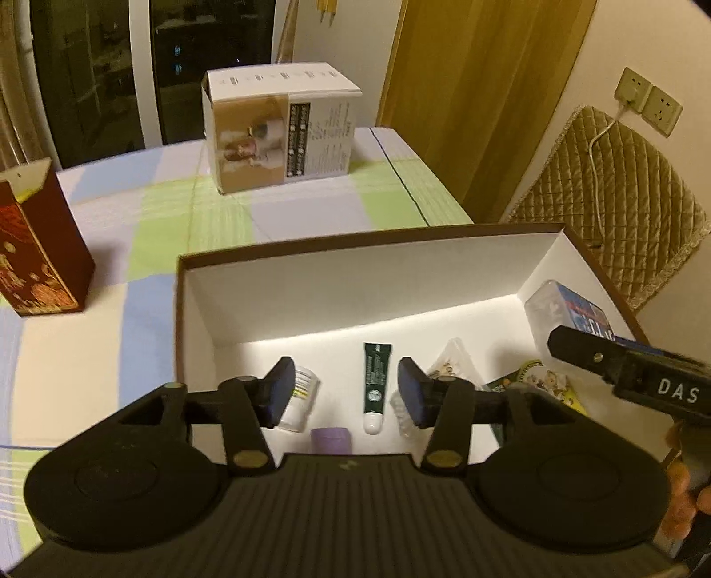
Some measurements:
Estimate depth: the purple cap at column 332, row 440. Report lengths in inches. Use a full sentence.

The purple cap at column 332, row 440 is at a depth of 8.5 in.

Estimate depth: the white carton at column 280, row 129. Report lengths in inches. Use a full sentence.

The white carton at column 280, row 129 is at a depth of 14.1 in.

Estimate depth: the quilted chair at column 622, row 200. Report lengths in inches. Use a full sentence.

The quilted chair at column 622, row 200 is at a depth of 19.9 in.

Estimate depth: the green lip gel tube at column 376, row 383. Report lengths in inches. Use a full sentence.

The green lip gel tube at column 376, row 383 is at a depth of 10.5 in.

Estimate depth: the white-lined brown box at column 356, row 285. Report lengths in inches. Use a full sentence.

The white-lined brown box at column 356, row 285 is at a depth of 10.1 in.

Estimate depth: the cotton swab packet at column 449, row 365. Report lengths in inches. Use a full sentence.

The cotton swab packet at column 449, row 365 is at a depth of 11.0 in.

